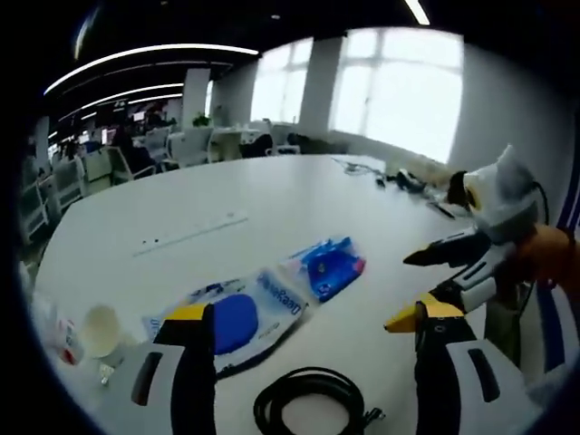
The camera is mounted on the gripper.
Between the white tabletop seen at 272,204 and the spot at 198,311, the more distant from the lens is the white tabletop seen at 272,204.
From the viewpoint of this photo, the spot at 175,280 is 25.0 cm away.
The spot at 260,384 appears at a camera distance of 15.1 cm.
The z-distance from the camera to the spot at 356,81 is 198.0 cm.
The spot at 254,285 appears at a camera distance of 27.0 cm.
